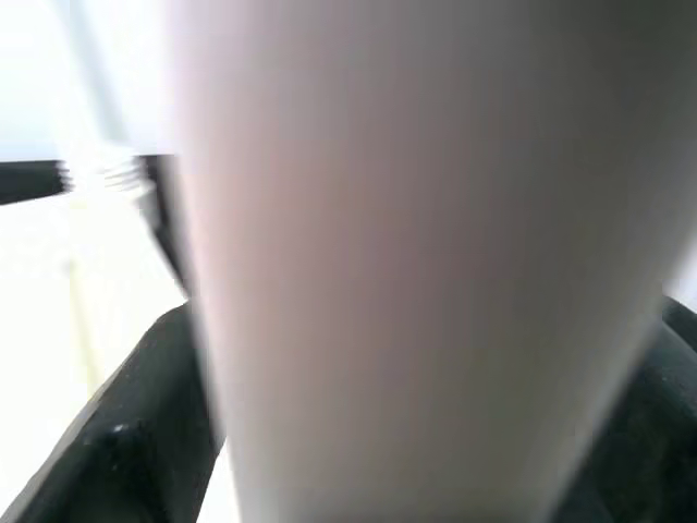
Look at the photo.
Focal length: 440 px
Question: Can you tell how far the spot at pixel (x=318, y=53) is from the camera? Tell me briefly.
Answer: I'd say 4.5 cm.

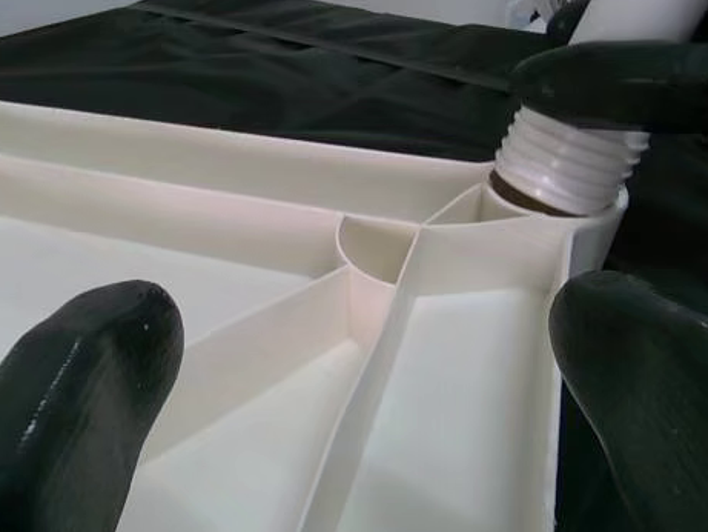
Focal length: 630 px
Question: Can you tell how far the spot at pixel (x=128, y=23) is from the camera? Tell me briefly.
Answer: I'd say 61.7 cm.

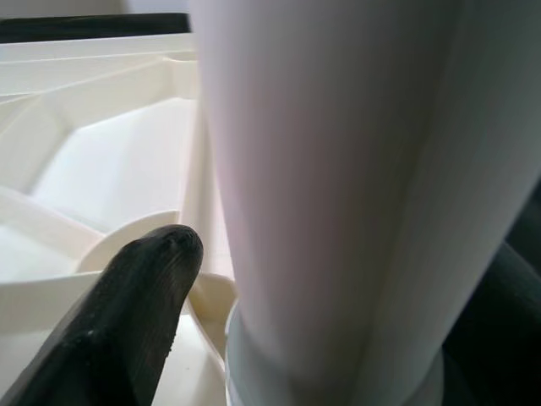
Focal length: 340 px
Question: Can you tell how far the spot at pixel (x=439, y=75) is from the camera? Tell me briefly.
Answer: I'd say 4.4 cm.

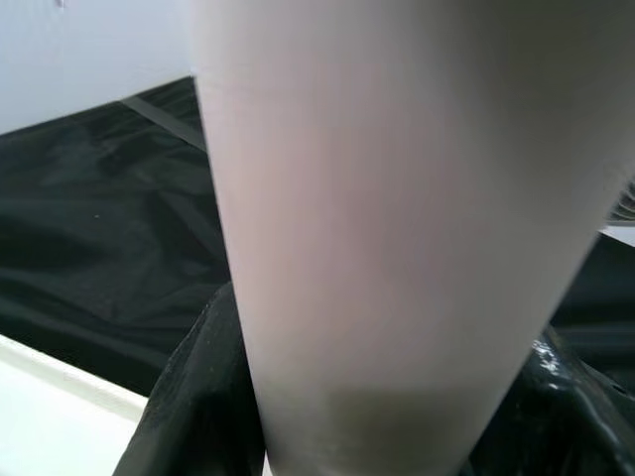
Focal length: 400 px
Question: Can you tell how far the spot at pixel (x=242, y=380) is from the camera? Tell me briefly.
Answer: I'd say 5.9 cm.

